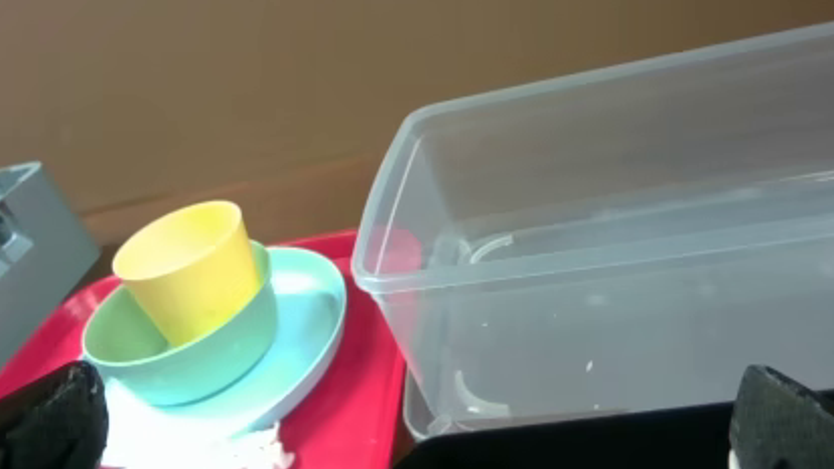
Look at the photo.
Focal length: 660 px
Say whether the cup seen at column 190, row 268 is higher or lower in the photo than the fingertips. Higher.
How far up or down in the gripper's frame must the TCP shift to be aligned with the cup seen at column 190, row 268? 12.8 cm down.
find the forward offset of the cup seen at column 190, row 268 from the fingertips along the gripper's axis Approx. 21.8 cm.
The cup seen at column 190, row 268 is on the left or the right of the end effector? Left.
